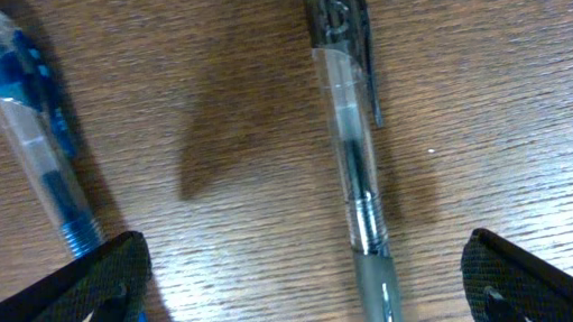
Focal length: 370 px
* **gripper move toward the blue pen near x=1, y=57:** left 3.2 inches / up 1.8 inches / forward 0.9 inches
